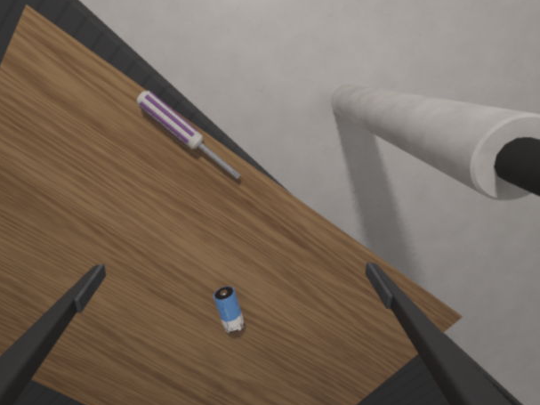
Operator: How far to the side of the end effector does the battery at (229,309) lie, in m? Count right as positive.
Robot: -0.017
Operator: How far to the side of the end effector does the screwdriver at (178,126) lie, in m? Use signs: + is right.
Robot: -0.061
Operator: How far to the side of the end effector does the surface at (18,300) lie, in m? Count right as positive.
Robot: -0.285
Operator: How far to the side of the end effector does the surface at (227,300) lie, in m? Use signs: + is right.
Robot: -0.019
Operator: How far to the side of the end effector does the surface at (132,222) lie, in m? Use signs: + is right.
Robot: -0.125
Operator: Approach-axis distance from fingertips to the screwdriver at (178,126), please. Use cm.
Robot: 22.0
